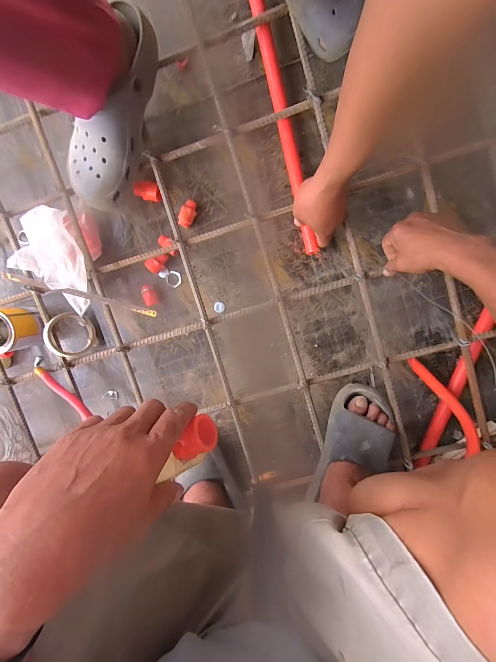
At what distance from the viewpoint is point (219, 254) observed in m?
0.59

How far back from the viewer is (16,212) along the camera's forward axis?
56.5 centimetres

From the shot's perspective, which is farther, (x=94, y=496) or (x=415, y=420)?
(x=415, y=420)

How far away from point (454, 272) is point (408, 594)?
34.3cm

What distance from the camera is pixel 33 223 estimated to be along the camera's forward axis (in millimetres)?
509

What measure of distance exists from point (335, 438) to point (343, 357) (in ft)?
0.53

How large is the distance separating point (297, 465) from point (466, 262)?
1.573ft

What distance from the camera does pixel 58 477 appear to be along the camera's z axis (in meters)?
0.19

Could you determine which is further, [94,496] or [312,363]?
[312,363]

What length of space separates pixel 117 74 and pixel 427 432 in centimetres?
79.8

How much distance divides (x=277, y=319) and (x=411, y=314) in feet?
0.87

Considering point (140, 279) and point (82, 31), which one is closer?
point (82, 31)

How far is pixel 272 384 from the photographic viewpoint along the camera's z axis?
0.60 m

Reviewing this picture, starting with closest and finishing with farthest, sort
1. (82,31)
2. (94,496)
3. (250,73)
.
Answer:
(94,496), (82,31), (250,73)

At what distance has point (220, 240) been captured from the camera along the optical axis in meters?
0.58

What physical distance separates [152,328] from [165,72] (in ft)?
1.60

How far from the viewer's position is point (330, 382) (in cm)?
60.1

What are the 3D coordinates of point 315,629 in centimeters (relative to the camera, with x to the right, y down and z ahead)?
(5.8, 25.5, 24.7)

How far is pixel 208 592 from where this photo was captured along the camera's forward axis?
1.063 feet

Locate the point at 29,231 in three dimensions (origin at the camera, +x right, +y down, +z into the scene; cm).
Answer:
(-38.8, -17.6, 51.6)

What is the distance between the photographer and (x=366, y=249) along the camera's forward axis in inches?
21.99

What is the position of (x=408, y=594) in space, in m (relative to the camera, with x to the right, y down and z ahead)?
(0.092, 0.151, 0.166)

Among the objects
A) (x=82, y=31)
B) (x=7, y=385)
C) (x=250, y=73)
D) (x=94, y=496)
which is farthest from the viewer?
(x=7, y=385)
